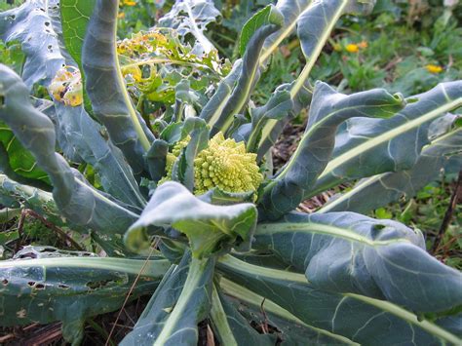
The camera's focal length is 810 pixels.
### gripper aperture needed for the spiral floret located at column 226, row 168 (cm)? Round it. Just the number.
7

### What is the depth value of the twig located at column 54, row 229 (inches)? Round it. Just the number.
37

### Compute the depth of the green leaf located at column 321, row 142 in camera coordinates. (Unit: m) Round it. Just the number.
0.80

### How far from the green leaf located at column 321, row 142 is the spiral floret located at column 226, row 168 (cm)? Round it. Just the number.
10

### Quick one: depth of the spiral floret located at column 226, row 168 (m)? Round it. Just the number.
0.79

